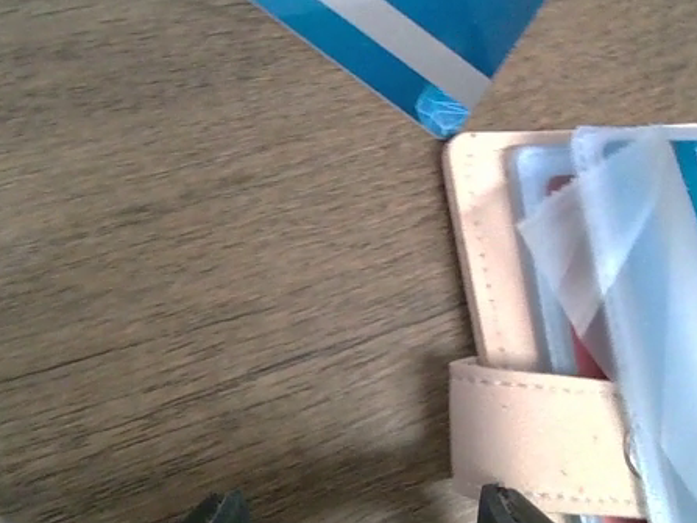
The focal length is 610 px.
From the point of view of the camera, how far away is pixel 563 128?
12.5cm

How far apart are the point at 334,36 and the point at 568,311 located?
0.067 metres

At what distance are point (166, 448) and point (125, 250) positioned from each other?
0.033 m

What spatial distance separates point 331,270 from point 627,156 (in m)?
0.054

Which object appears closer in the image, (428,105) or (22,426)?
(22,426)

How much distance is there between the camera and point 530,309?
108 millimetres

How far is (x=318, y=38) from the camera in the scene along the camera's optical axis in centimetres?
11.9

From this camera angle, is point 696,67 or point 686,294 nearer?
point 686,294

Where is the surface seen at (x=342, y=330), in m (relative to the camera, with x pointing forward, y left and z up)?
(0.107, 0.001, -0.012)

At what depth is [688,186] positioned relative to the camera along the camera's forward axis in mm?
111

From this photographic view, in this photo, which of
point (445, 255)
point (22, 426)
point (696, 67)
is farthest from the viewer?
point (696, 67)

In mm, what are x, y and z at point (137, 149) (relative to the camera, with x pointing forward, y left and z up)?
(107, 36, 19)

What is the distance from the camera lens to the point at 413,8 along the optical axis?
0.125 m

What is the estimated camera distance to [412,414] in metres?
0.106

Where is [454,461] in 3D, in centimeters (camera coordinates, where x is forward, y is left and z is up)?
(10.1, -1.8, -3.4)

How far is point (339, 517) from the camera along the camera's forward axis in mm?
100

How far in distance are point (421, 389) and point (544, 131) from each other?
0.186 ft

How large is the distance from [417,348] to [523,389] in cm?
2.1

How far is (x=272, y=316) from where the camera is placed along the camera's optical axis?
105 mm

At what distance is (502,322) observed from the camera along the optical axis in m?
0.108

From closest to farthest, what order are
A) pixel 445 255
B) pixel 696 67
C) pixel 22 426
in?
pixel 22 426
pixel 445 255
pixel 696 67

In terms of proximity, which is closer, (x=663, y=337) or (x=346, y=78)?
(x=663, y=337)
